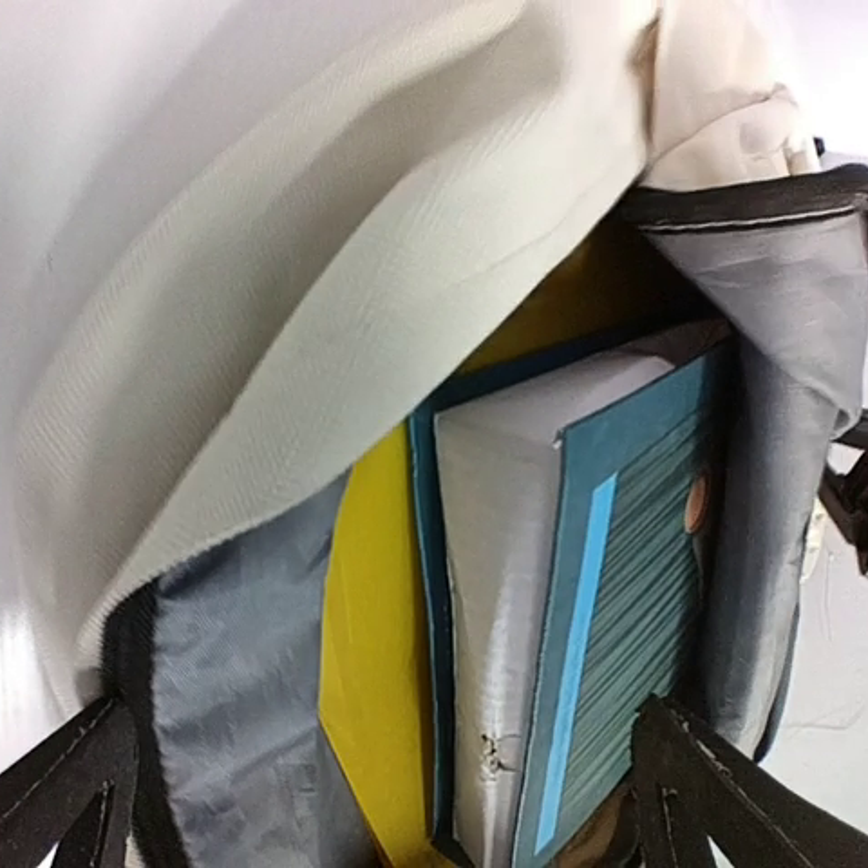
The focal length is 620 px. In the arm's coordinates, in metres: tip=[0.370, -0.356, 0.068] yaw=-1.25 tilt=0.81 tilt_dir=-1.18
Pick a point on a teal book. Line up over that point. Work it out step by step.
Teal book: pixel (570, 462)
Where the gripper would land: (202, 583)
Offset right in the picture ≈ 0.055 m
Offset up in the picture ≈ 0.030 m
Picture right, in the arm's axes = (cos(yaw), sin(yaw)) = (cos(-1.25), sin(-1.25)) = (0.315, -0.949)
Picture up, in the arm's axes = (-sin(yaw), cos(yaw)) = (0.949, 0.315)
Move = offset right * picture right + offset up * picture up = 0.055 * (0.315, -0.949) + 0.030 * (0.949, 0.315) = (0.046, -0.043) m
Goal = tip + move = (0.370, -0.356) + (0.046, -0.043) = (0.416, -0.399) m
Length of the move = sqrt(0.046^2 + (-0.043)^2) = 0.063 m
Already lined up (within 0.02 m)? 0.063 >= 0.02, so no
